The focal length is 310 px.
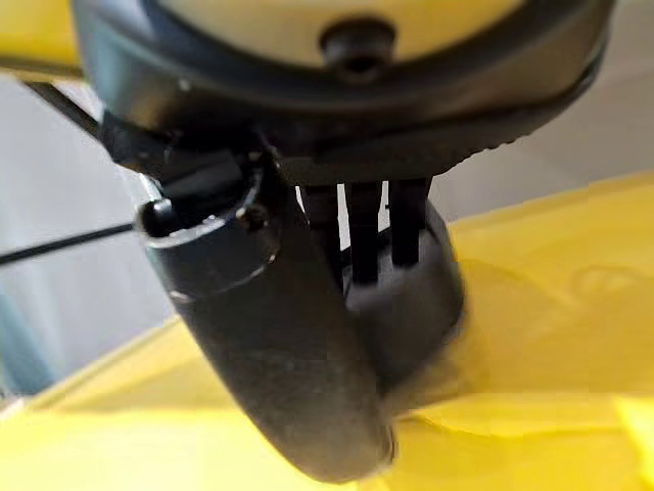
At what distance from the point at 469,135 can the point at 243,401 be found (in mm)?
71

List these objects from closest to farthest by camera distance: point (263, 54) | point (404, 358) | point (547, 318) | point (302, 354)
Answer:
point (263, 54)
point (302, 354)
point (404, 358)
point (547, 318)

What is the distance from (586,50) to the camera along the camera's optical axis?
44mm

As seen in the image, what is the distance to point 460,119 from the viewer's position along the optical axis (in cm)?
5.3

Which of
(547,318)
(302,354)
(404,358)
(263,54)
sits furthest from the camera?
(547,318)

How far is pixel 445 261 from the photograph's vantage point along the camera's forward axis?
134mm

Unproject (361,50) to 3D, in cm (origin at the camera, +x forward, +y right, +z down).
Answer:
(4.3, 0.5, -2.9)

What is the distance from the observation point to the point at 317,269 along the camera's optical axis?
6.6cm

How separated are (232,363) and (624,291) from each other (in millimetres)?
206

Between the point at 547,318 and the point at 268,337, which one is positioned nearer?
the point at 268,337

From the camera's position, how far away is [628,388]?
0.113 metres

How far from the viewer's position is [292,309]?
2.44 inches

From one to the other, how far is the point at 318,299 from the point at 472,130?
0.142 feet

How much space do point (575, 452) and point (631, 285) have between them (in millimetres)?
117

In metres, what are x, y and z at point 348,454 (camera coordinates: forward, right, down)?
(0.077, 0.006, 0.050)

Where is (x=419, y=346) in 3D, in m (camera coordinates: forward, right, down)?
(0.115, 0.035, 0.034)

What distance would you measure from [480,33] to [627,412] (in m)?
0.133

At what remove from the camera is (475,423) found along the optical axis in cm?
11.6

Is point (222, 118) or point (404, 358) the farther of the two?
point (404, 358)

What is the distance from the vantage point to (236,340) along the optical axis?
6.2 centimetres

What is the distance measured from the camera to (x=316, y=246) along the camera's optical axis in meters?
0.068

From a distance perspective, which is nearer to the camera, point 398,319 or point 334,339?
point 334,339

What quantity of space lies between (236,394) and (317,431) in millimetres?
21
